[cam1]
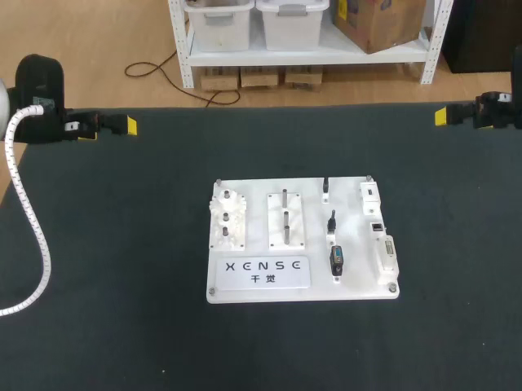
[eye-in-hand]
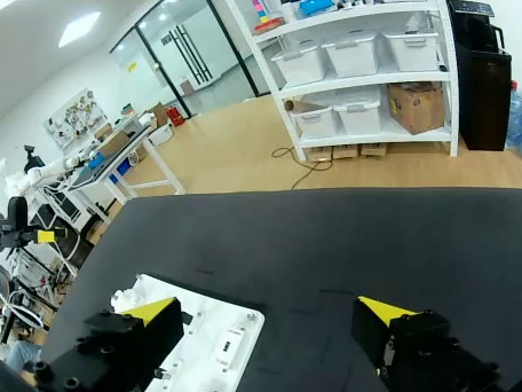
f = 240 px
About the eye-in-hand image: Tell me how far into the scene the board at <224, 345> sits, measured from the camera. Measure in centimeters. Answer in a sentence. The board at <224, 345> sits about 24.0 cm away.
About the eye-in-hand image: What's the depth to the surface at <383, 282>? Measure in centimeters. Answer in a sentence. I'd estimate 24.2 cm.
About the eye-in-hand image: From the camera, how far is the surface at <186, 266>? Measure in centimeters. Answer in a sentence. I'd estimate 41.0 cm.
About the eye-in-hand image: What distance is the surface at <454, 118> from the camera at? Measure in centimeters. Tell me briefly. 102.7 cm from the camera.
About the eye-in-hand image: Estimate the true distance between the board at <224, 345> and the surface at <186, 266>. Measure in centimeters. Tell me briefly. About 19.9 cm apart.
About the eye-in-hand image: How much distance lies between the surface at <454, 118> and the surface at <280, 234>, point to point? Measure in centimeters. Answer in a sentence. My estimate is 137.0 cm.
